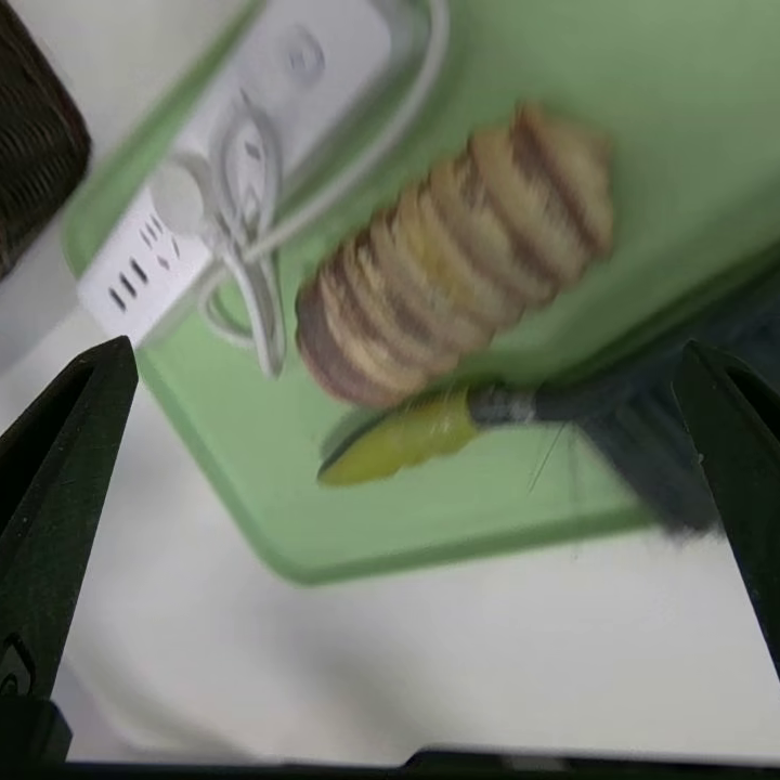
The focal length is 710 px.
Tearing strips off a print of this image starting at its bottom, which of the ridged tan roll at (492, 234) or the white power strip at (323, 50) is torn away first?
The ridged tan roll.

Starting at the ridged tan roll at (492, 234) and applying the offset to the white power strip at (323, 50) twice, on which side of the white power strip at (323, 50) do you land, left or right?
Left.

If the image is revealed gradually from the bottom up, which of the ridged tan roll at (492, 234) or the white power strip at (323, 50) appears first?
The ridged tan roll.

